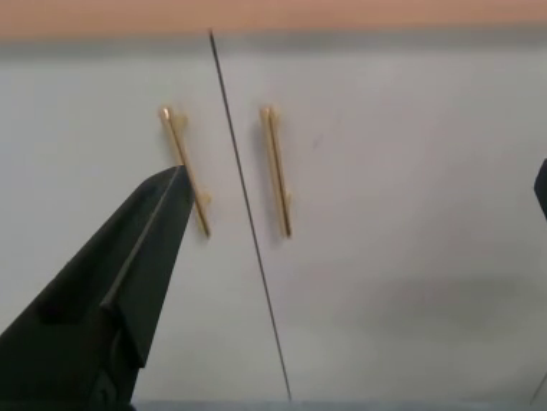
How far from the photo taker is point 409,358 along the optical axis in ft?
2.261

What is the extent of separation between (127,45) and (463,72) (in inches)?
9.95

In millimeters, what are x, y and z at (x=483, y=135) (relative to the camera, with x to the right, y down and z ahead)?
(179, -60, 381)

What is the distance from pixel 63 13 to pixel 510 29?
0.320 m

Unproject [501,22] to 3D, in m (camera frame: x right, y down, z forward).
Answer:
(0.156, -0.126, 0.301)

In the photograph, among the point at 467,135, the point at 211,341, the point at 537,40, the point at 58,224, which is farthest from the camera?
the point at 211,341

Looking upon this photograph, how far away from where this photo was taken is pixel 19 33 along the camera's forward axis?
14.10 inches

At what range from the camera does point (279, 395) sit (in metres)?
0.834

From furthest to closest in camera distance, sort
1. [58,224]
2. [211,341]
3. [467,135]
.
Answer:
[211,341] > [58,224] > [467,135]

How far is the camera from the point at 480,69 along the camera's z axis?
33.6cm

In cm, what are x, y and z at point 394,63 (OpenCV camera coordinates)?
(9.0, -10.7, 34.1)

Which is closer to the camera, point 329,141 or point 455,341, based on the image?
point 329,141

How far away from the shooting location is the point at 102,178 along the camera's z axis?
1.544 ft

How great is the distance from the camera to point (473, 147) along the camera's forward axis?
39.1cm

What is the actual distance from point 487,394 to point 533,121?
22.76 inches

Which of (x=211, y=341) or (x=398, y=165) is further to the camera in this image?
(x=211, y=341)

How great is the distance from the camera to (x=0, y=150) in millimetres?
460

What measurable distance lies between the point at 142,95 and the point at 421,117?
0.748ft

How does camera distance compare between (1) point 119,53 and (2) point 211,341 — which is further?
(2) point 211,341

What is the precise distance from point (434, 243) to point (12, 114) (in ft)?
1.373

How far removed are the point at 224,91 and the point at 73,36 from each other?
0.112 metres

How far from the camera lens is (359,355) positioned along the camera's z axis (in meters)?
0.700

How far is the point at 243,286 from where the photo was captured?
58.8 cm
